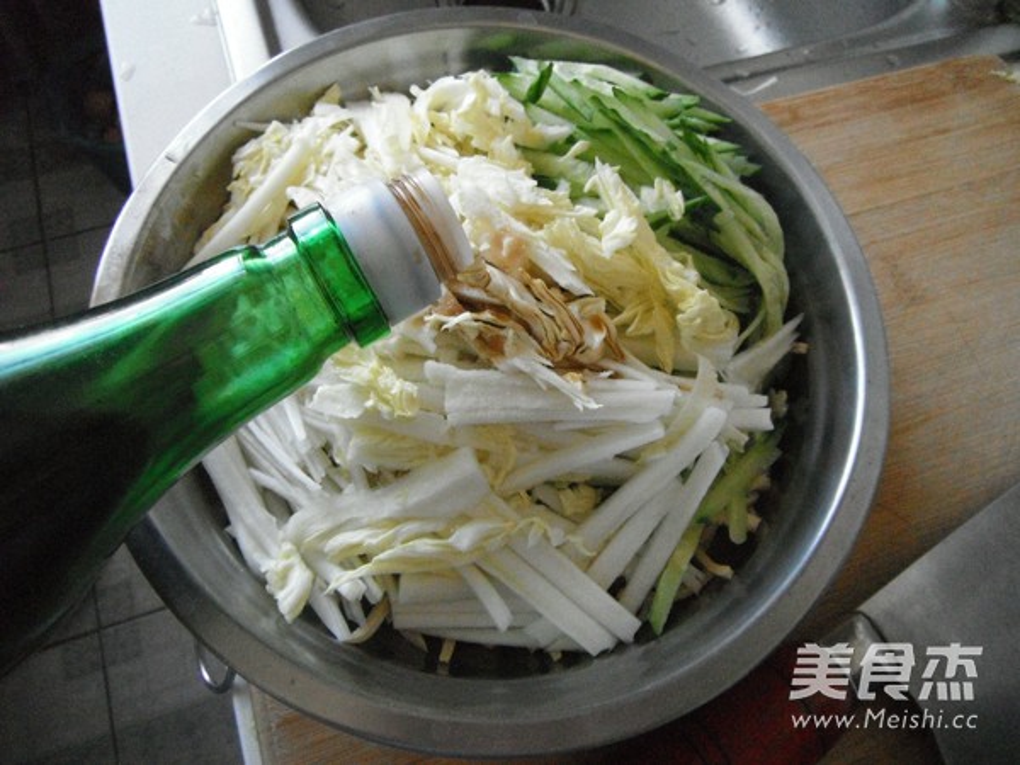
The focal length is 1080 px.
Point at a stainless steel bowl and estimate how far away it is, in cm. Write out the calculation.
Pixel: (515, 682)
Edge pixels: (189, 124), (760, 655)
Size in the image = sqrt((760 - 189)^2 + (655 - 124)^2) = 780 px
True size ≈ 22.7 cm
Depth = focal length * true size / size in the image = 1080 * 22.7 / 780 = 31.4 cm
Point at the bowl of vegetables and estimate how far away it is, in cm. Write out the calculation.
Pixel: (524, 390)
Edge pixels: (476, 750), (572, 22)
Size in the image = sqrt((572 - 476)^2 + (750 - 22)^2) = 734 px
True size ≈ 21.8 cm
Depth = focal length * true size / size in the image = 1080 * 21.8 / 734 = 32.1 cm
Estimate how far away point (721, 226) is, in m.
0.351
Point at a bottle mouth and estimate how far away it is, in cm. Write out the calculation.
Pixel: (434, 223)
Edge pixels: (407, 174), (459, 271)
Size in the image = sqrt((459 - 407)^2 + (271 - 174)^2) = 110 px
True size ≈ 2.5 cm
Depth = focal length * true size / size in the image = 1080 * 2.5 / 110 = 24.5 cm
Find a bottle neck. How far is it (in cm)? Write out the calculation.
Pixel: (334, 272)
Edge pixels: (294, 215), (378, 339)
Size in the image = sqrt((378 - 294)^2 + (339 - 215)^2) = 150 px
True size ≈ 3.5 cm
Depth = focal length * true size / size in the image = 1080 * 3.5 / 150 = 25.2 cm
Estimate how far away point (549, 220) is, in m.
0.334
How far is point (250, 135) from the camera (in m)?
0.364
